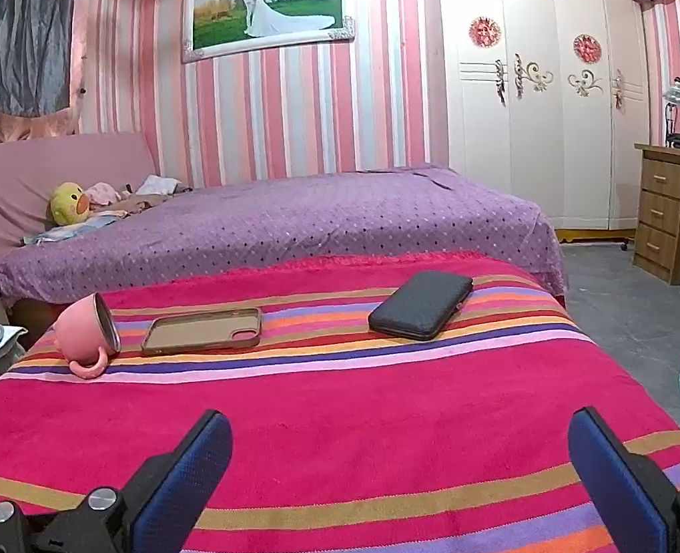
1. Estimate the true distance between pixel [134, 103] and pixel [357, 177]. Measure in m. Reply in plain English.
It's about 2.07 m.
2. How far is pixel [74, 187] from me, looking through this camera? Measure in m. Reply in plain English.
About 1.80 m from the camera.
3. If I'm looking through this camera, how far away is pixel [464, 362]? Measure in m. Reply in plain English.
Its depth is about 0.37 m.
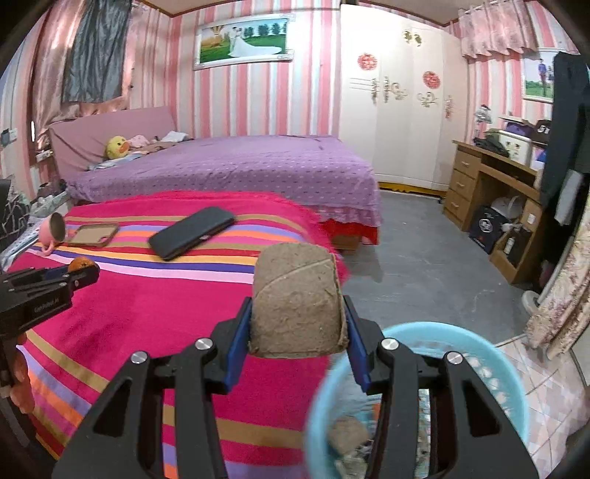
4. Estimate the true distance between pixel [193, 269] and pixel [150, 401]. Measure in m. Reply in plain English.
It's about 0.26 m.
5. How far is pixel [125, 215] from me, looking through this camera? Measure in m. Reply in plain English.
About 0.42 m from the camera.
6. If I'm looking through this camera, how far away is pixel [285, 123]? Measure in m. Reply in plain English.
Its depth is about 2.62 m.
